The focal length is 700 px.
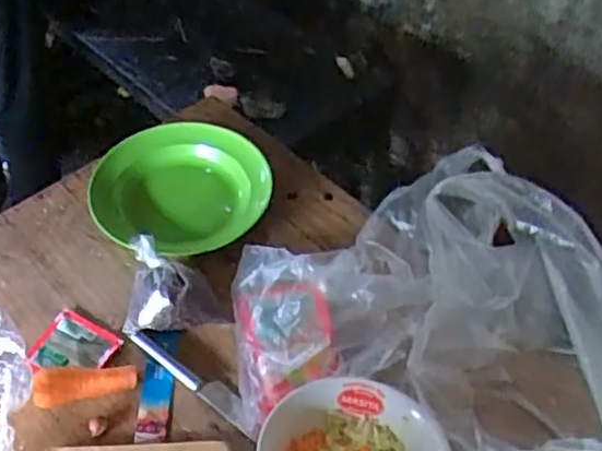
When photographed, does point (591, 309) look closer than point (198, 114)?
Yes

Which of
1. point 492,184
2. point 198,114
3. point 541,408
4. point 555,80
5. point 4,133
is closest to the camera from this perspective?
point 492,184

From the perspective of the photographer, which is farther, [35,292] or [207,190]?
[207,190]

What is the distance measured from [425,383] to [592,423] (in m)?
0.180

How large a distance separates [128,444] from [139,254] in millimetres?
208

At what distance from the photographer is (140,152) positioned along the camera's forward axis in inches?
34.71

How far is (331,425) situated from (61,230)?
1.320ft

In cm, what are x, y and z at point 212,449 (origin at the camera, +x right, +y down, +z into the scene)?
(-8.1, 20.7, 63.3)

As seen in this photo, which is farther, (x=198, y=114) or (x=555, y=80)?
(x=555, y=80)

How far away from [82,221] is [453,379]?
465 mm

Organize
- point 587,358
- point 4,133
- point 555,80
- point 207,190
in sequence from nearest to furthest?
1. point 587,358
2. point 207,190
3. point 555,80
4. point 4,133

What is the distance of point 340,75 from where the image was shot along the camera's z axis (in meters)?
1.487

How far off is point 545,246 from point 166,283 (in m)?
0.351

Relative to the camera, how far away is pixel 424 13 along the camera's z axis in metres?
1.605

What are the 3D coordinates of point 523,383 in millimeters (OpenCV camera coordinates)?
(204, 151, 709)

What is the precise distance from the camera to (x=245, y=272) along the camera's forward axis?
0.743m

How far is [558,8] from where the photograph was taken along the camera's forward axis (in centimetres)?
146.1

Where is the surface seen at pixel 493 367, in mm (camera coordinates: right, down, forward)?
(168, 130, 672)

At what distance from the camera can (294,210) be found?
83.6 centimetres

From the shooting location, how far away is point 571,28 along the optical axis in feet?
4.590

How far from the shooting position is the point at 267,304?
71.6 cm

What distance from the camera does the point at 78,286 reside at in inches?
30.14

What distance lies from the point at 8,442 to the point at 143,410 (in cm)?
13.3
